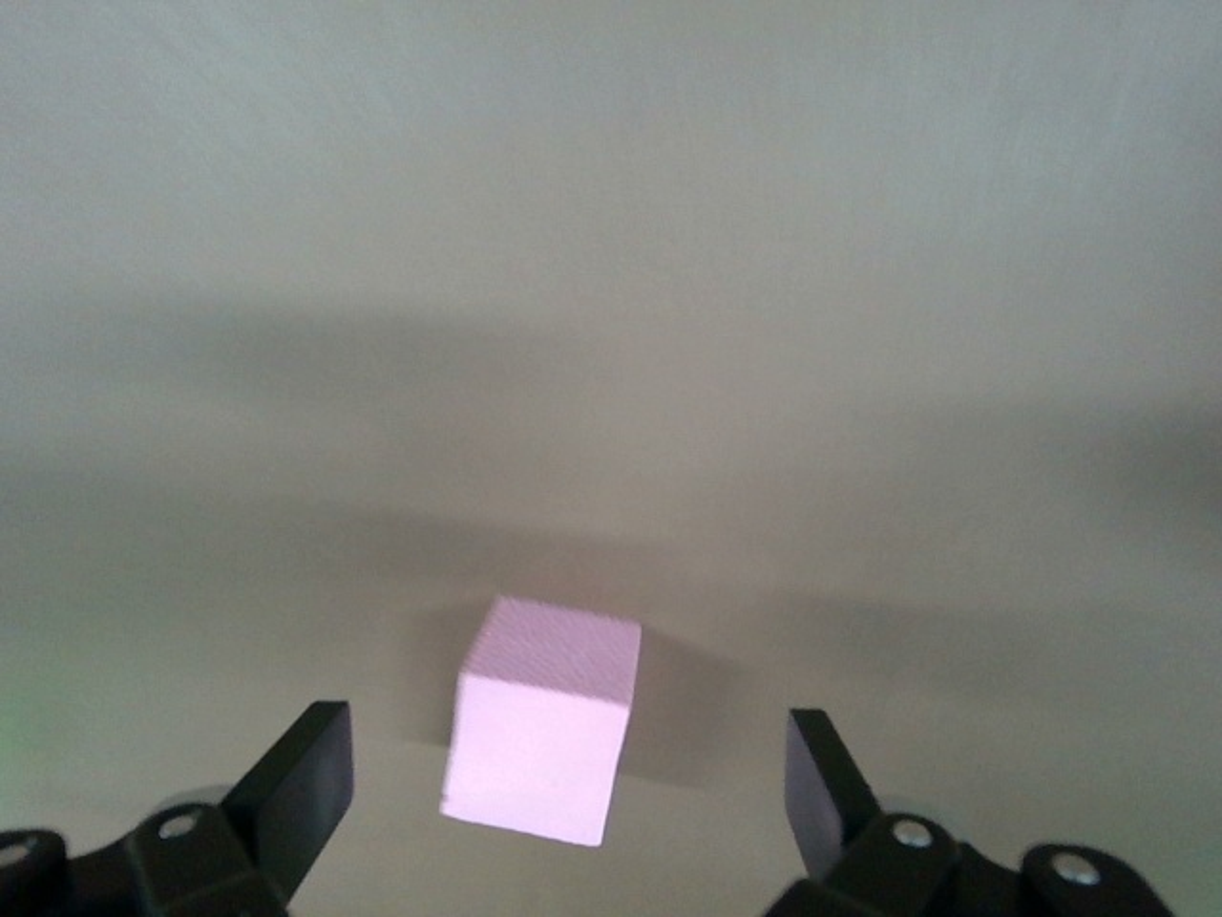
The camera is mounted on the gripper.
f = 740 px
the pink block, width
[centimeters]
Roughly 5.7 centimeters
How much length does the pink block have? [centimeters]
Roughly 8.0 centimeters
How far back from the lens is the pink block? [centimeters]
Roughly 25.6 centimeters
